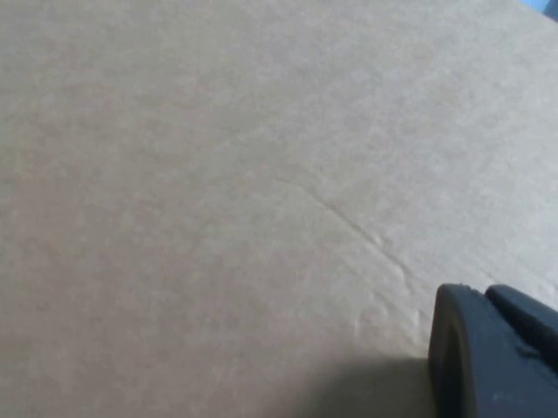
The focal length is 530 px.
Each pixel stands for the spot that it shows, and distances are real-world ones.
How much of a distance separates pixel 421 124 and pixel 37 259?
0.12 meters

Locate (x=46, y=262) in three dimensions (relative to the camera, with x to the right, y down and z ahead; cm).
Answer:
(-5.0, 1.0, 11.7)

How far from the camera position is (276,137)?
0.15 meters

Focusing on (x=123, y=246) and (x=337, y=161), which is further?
(x=337, y=161)

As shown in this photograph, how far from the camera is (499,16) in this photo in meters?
0.23

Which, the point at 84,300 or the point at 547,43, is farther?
the point at 547,43

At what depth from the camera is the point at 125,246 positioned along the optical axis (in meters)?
0.12

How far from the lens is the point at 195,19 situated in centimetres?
18.4

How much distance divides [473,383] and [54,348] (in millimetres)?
78

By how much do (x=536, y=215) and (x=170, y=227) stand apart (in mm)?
105

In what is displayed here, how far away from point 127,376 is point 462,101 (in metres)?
0.14

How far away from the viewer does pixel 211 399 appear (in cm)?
10.5

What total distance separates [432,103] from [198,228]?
0.317 ft

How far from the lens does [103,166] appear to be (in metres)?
0.14

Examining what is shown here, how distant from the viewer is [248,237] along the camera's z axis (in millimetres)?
130

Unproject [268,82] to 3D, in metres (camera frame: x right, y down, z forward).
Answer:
(-0.001, -0.043, 0.170)

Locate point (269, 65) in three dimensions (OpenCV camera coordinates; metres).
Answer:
(-0.001, -0.050, 0.175)

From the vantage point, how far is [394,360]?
117 mm

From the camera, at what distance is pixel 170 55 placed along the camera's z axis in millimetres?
169

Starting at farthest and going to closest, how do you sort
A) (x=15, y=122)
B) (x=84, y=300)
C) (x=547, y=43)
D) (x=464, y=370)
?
1. (x=547, y=43)
2. (x=15, y=122)
3. (x=84, y=300)
4. (x=464, y=370)

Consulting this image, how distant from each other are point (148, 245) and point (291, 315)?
37 millimetres

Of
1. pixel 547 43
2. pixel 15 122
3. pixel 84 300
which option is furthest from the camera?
pixel 547 43

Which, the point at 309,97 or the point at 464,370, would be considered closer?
the point at 464,370
